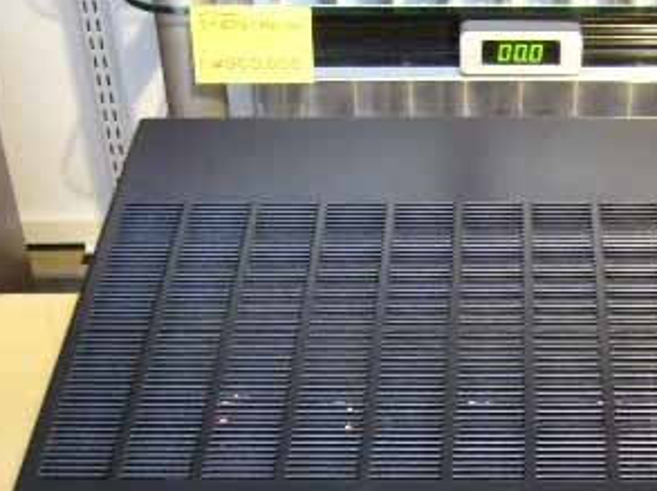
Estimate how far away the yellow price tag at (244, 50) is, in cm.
109.5
